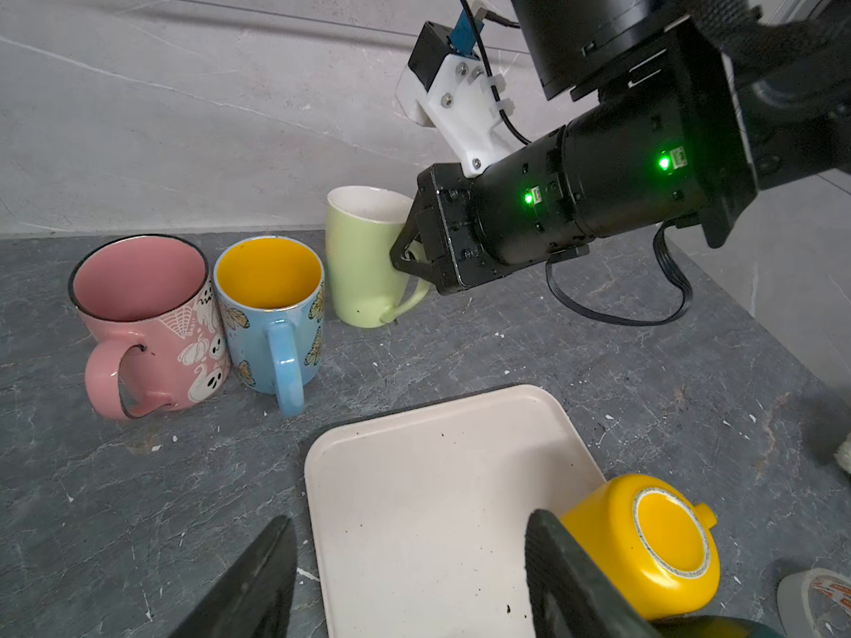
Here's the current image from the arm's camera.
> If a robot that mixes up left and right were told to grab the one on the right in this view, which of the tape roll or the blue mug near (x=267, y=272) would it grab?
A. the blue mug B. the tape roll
A
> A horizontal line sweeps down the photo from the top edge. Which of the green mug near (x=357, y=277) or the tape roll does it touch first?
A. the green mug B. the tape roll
A
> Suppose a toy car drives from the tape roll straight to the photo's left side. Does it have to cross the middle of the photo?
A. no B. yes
B
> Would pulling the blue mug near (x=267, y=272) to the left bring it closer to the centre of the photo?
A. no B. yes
A
